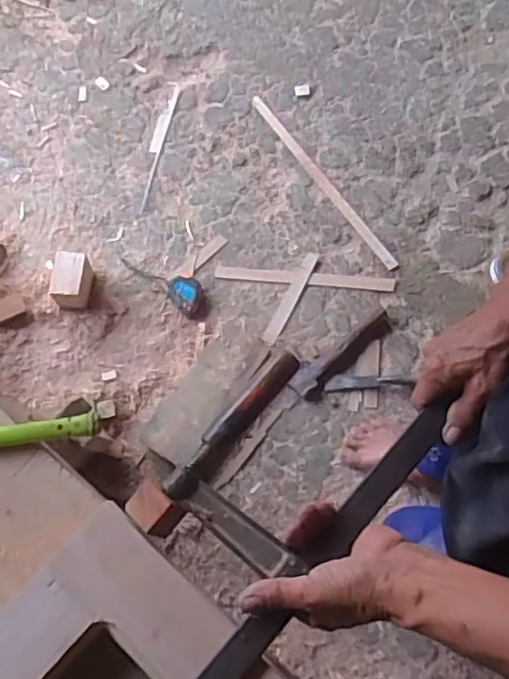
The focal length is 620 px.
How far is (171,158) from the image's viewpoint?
148.5 cm

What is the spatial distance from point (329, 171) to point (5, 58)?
0.854 meters

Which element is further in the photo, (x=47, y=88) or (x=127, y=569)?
(x=47, y=88)

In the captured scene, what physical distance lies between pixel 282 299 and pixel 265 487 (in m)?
0.408

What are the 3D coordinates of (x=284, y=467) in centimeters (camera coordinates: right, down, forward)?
(6.4, 26.3, 131.6)

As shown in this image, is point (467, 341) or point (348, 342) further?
point (348, 342)

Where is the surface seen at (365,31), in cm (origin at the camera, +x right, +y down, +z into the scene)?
(29.4, -81.4, 158.6)

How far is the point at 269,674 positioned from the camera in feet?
1.695

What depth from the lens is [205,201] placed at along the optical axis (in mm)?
1461

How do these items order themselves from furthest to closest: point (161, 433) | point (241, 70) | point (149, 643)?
point (241, 70)
point (161, 433)
point (149, 643)

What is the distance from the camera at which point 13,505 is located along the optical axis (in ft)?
2.068

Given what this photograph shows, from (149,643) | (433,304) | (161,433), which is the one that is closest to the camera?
(149,643)

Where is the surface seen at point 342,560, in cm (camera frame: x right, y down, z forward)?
(7.1, 17.5, 50.7)

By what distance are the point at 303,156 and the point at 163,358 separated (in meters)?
0.587

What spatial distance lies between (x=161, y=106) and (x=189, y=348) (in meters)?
0.621

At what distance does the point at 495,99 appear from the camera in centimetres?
153.3

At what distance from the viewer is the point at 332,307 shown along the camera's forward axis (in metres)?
1.401

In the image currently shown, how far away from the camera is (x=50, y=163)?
4.851ft

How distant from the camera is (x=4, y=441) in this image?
0.635m

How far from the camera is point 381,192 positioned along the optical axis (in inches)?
57.73

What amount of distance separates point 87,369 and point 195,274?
31.0 centimetres

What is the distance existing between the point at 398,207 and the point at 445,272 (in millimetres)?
192
